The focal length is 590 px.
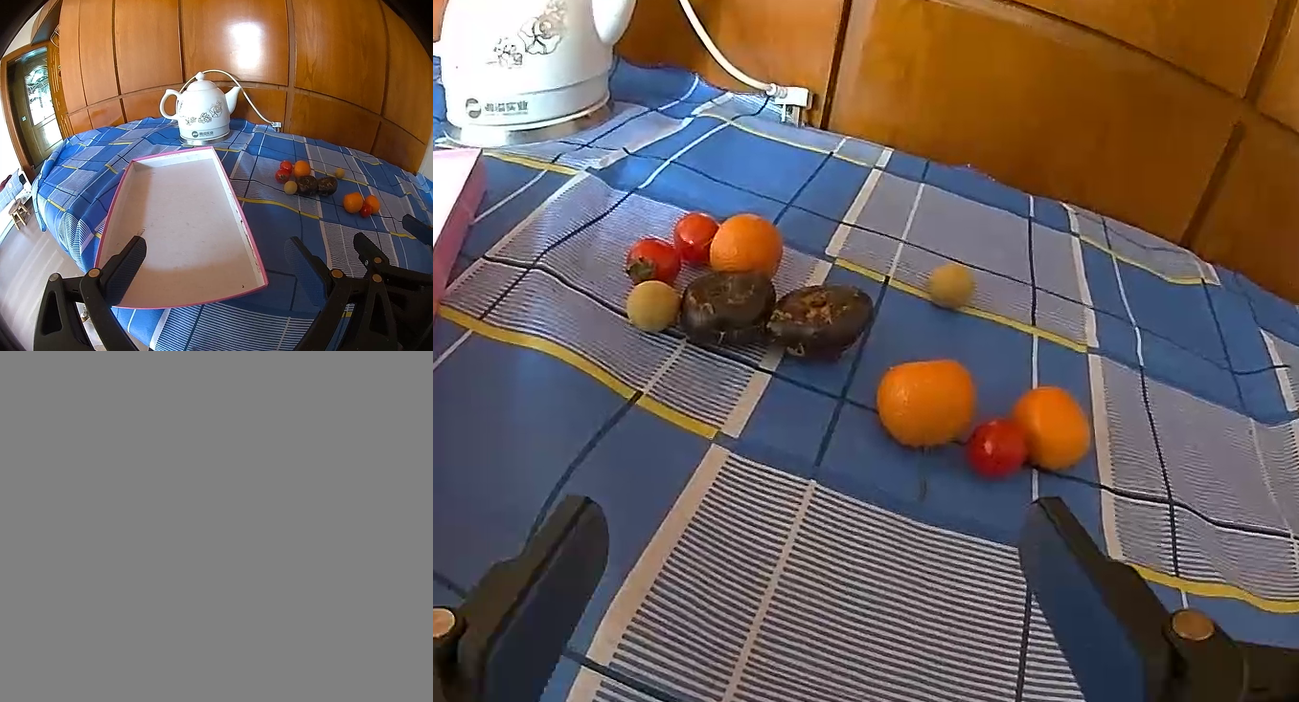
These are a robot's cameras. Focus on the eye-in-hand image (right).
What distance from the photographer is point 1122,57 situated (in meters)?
0.449

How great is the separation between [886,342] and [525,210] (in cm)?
23.2

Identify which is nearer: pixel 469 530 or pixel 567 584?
pixel 567 584

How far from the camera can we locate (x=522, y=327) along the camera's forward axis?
23.5 centimetres

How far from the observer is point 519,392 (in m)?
0.208

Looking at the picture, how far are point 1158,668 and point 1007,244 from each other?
38.8cm

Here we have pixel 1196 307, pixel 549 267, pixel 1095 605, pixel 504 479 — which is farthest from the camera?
pixel 1196 307

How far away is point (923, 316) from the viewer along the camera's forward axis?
331 mm

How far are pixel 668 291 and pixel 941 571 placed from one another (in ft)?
0.558

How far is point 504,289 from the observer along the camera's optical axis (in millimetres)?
252

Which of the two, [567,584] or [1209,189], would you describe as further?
[1209,189]

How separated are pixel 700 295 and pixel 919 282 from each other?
0.146m

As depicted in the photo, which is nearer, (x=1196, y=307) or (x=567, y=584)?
(x=567, y=584)

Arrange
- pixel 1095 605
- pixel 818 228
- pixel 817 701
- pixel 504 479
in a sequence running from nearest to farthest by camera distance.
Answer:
pixel 1095 605 < pixel 817 701 < pixel 504 479 < pixel 818 228

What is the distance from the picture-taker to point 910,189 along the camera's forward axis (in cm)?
45.6

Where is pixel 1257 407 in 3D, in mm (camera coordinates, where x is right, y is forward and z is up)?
(279, 350, -42)

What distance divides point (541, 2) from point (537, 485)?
1.169 ft

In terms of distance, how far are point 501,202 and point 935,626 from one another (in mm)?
342

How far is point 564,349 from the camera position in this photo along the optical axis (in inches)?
9.07

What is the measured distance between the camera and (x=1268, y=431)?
334mm

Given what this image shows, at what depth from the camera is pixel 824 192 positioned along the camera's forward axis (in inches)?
16.40

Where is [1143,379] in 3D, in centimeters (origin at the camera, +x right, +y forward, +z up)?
(17.3, 33.8, -1.9)

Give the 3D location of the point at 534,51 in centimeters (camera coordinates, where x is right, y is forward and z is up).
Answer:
(-23.9, 34.0, 22.0)
